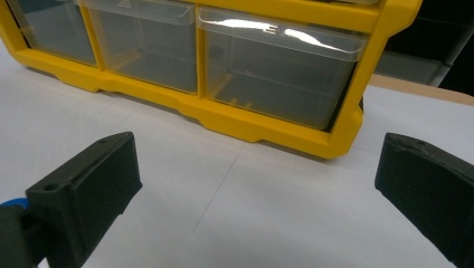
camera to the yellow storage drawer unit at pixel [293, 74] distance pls 18.1 cm
